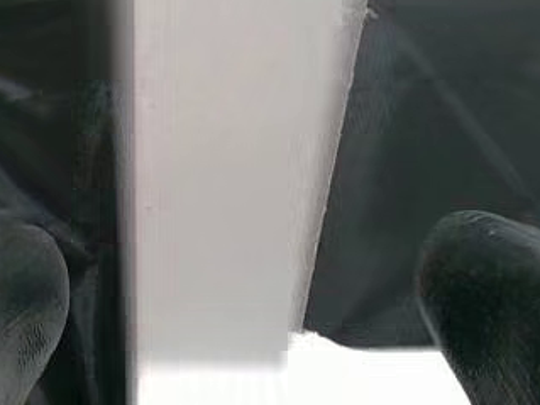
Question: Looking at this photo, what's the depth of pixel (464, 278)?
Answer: I'd say 3.6 inches.

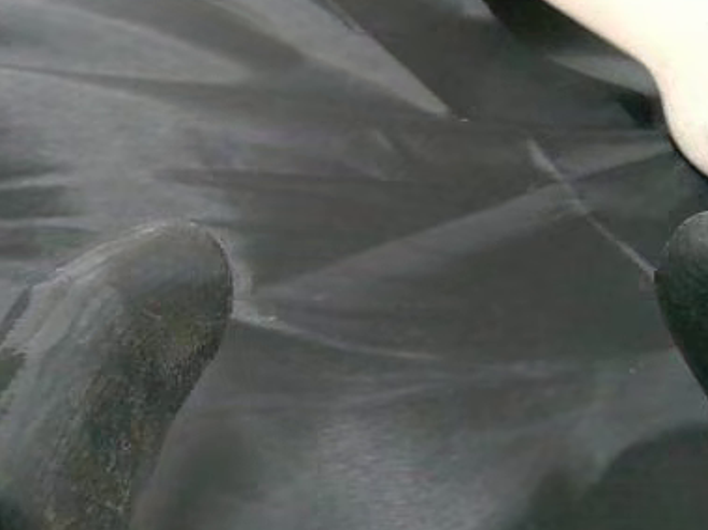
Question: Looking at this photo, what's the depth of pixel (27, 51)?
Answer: I'd say 10.5 inches.

